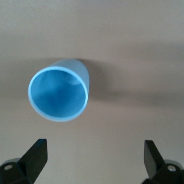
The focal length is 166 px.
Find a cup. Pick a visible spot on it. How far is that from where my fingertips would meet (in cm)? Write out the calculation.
Where the fingertips would meet: pixel (97, 143), depth ~ 16.4 cm
Cup: pixel (58, 93), depth ~ 28.7 cm
Ahead = object depth - fingertip depth = 28.7 - 16.4 = 12.3 cm
Right of the fingertips ~ -7.5 cm
Down from the fingertips ~ -4.3 cm
Straight-line distance = sqrt(ahead**2 + right**2 + down**2) = sqrt(12.3**2 + (-7.5)**2 + (-4.3)**2) = 15.0 cm
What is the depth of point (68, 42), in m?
0.295
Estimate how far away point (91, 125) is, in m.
0.352
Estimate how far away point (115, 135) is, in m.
0.359
